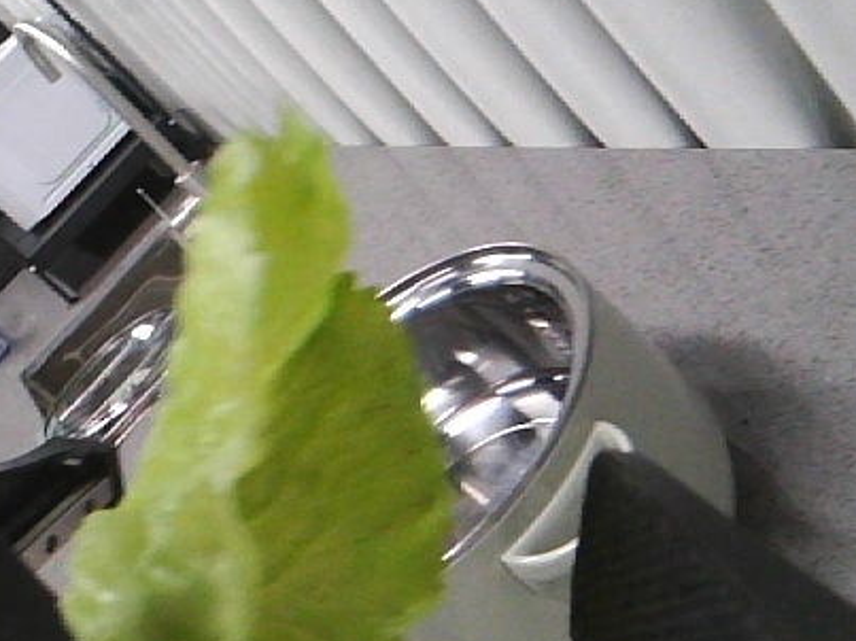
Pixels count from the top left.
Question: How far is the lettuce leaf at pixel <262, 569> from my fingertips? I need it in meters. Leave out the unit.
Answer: 0.015

